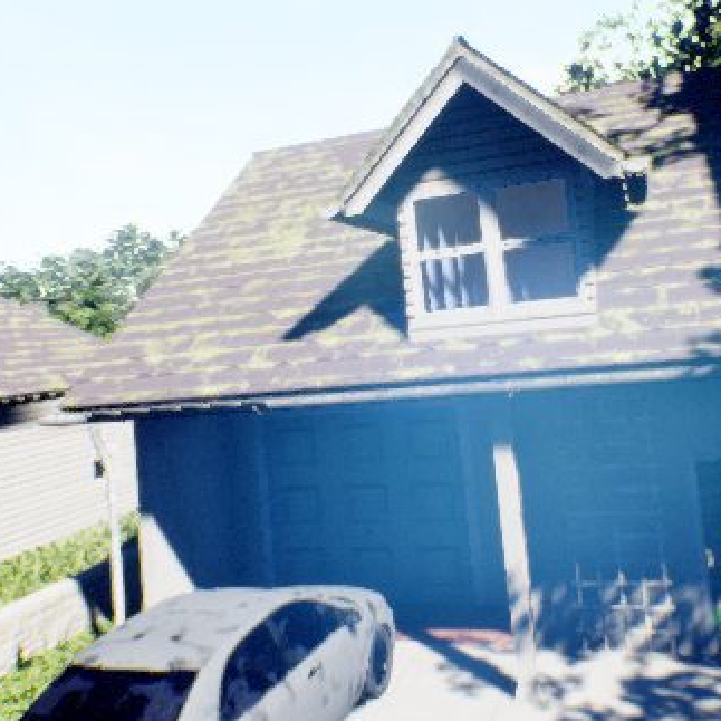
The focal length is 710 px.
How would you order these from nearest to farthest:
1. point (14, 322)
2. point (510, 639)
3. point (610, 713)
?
point (610, 713) < point (510, 639) < point (14, 322)

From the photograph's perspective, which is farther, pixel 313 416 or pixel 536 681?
pixel 313 416

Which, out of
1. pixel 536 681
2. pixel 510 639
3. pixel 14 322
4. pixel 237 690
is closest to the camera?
pixel 237 690

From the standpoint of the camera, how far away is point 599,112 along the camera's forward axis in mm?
11073

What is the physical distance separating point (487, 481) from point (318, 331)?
3416mm

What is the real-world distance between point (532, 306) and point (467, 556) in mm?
4500

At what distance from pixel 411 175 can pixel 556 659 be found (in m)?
5.89

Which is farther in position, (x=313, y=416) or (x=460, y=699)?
(x=313, y=416)

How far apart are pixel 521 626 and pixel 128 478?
572 inches

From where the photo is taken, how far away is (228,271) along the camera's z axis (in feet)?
35.9

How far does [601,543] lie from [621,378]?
2.73 m

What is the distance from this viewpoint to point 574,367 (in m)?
7.10

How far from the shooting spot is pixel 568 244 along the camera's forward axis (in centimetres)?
775

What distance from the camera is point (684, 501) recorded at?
26.8ft

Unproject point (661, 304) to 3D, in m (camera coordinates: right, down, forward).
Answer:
(3.23, -0.61, 7.30)

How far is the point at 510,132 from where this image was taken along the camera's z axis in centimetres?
760

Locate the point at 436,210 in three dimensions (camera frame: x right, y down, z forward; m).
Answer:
(0.93, -1.79, 8.25)

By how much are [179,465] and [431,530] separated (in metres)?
3.74

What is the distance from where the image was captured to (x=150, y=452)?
399 inches

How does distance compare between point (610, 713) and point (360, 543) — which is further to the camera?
point (360, 543)

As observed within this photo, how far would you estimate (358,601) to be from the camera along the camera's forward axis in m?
8.29

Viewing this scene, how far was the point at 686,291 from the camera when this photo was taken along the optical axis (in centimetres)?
732

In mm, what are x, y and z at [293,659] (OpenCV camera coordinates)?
(-550, 2642, 6902)
